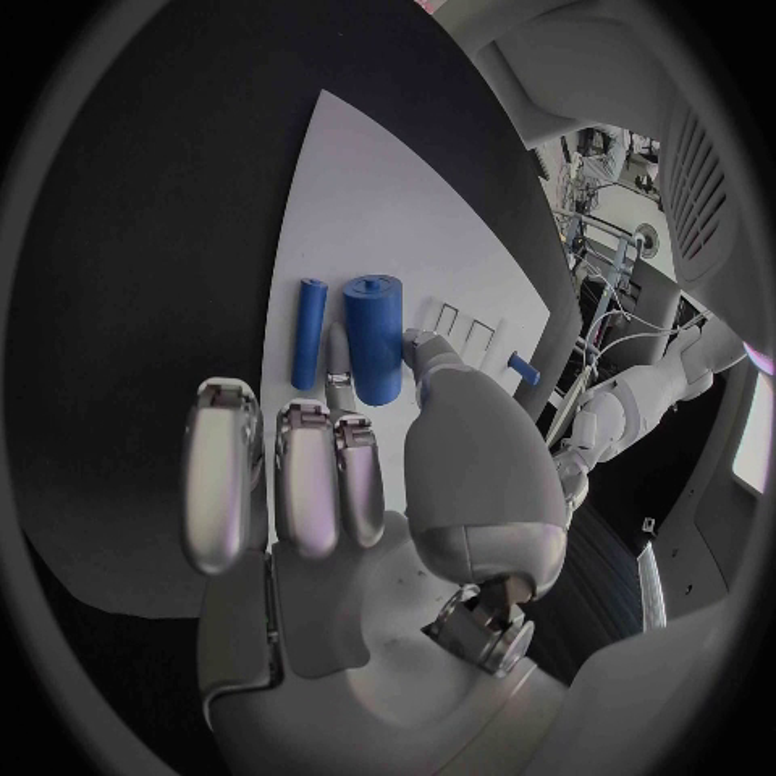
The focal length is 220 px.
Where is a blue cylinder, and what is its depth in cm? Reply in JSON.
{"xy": [372, 303], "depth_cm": 10.9}
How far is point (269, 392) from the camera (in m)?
0.13
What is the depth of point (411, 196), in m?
0.12
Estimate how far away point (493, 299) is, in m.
0.20
